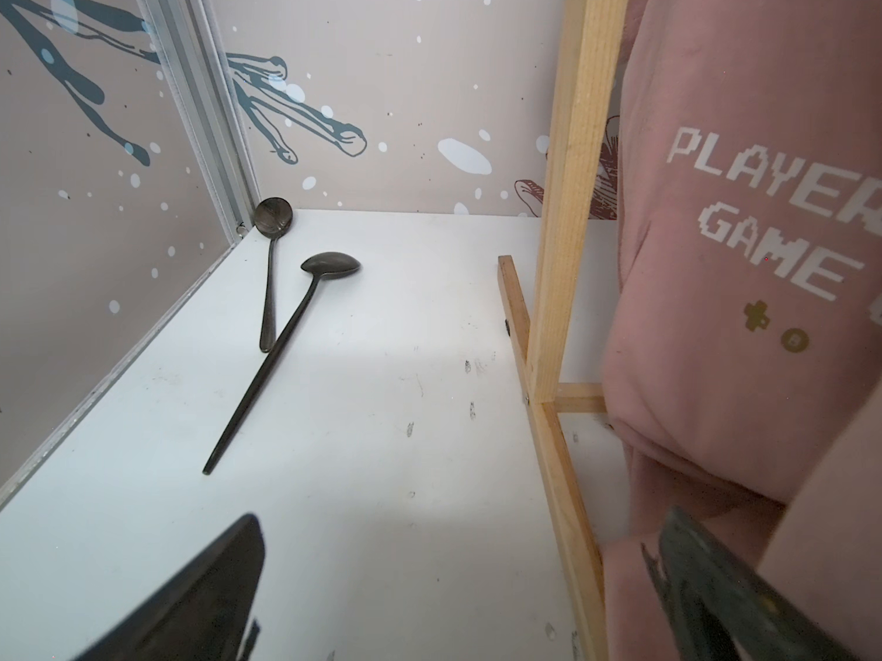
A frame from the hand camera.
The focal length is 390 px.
- Should the TCP slide left or right to align with the pink shirt at [749, 267]?
= right
- According to the camera on the gripper, do we move up or down to point at the pink shirt at [749, 267]?
= up
- Tool tip moves 3.5 cm along its heading. Still short of the pink shirt at [749, 267] afterwards? Answer yes or no.
= yes
